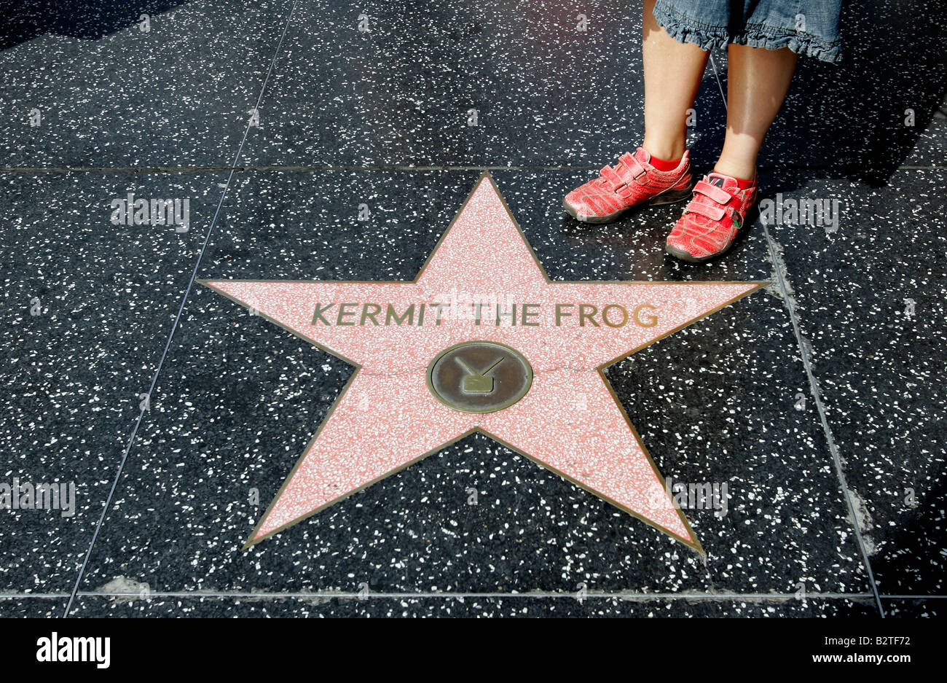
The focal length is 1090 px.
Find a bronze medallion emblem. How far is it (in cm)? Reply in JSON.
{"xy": [479, 377], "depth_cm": 159.6}
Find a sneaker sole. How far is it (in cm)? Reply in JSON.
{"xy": [650, 203], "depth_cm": 190.5}
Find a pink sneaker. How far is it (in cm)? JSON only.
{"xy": [629, 187], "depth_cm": 185.6}
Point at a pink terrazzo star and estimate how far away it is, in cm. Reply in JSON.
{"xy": [468, 313], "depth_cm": 169.2}
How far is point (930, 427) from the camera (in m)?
1.53
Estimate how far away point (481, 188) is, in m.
1.96
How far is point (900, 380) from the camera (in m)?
1.60
